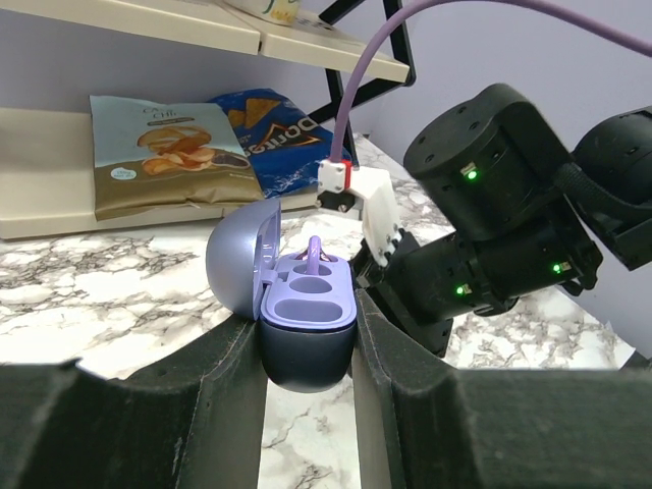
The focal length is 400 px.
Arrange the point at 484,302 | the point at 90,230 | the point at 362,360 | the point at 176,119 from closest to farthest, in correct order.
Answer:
the point at 362,360 < the point at 484,302 < the point at 90,230 < the point at 176,119

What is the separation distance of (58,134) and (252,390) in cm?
54.2

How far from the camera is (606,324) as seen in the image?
0.684 meters

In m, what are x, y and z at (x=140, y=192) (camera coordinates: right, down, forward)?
(-0.212, -0.064, 0.445)

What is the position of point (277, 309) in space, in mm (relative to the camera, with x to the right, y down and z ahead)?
(-14, 16, 110)

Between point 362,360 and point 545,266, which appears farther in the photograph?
point 545,266

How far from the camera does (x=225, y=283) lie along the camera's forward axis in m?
0.102

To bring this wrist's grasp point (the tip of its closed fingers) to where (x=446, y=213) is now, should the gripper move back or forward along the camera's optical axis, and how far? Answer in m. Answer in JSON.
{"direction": "forward", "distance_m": 0.079}

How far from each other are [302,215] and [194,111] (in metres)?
0.221

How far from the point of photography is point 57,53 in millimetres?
534

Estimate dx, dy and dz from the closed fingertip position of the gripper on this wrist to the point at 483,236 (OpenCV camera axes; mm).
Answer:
(95, -26, 79)

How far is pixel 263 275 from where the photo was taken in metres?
0.121

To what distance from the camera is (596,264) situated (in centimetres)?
23.7

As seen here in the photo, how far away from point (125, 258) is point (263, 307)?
1.203 ft

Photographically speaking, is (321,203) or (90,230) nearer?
(321,203)

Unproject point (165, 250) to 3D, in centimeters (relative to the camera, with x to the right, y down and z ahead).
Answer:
(-18.4, 0.1, 44.9)

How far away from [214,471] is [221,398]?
0.012 m

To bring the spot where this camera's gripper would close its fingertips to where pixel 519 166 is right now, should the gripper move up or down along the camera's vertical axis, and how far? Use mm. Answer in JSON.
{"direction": "up", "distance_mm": 62}

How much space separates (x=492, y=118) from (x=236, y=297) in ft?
0.516

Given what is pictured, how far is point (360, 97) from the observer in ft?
2.056

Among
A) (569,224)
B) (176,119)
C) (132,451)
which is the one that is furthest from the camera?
(176,119)

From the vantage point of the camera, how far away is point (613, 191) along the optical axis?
21.3 centimetres

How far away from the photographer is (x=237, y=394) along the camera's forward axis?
9.1 centimetres

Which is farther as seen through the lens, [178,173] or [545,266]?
[178,173]

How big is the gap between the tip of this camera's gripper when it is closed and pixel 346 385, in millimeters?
267

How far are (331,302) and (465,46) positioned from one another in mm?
856

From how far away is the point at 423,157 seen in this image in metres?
0.219
